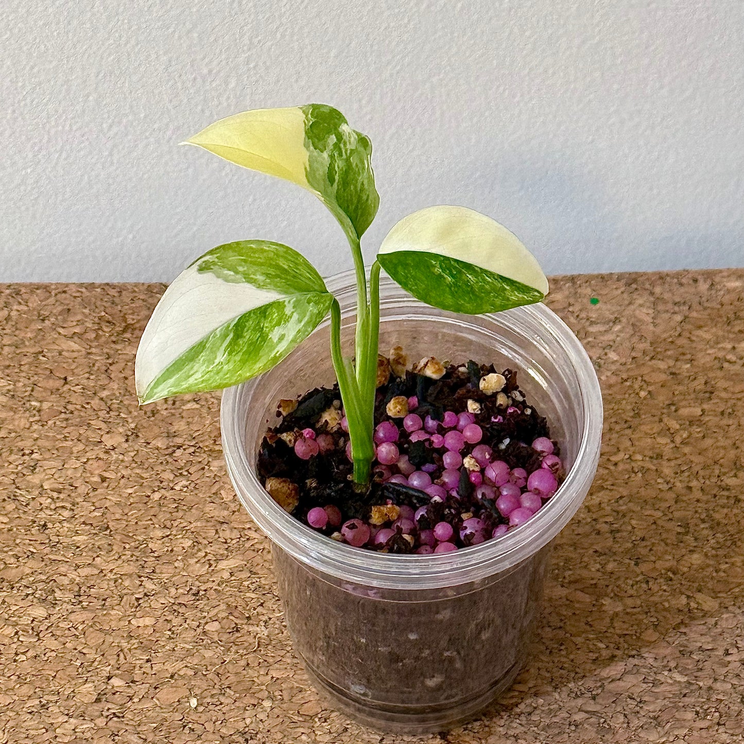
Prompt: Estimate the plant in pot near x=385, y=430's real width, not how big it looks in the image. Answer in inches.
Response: Best guess: 3.0 inches.

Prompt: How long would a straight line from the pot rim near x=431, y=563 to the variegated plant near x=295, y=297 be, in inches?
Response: Somewhere around 2.3 inches.

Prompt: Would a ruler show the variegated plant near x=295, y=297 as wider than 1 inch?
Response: Yes.

